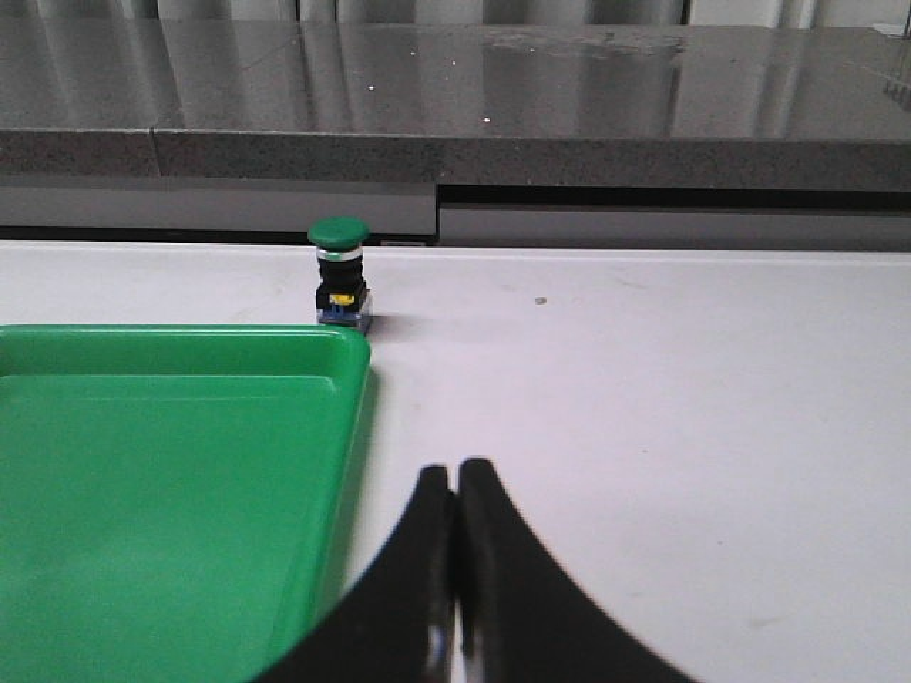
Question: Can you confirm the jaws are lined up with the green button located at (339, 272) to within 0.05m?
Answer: no

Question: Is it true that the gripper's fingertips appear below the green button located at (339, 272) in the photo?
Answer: yes

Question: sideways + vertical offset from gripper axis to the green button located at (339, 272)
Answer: left: 0.076m and down: 0.054m

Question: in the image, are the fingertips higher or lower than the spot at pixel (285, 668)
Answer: higher

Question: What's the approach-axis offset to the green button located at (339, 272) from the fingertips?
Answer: ~0.330m

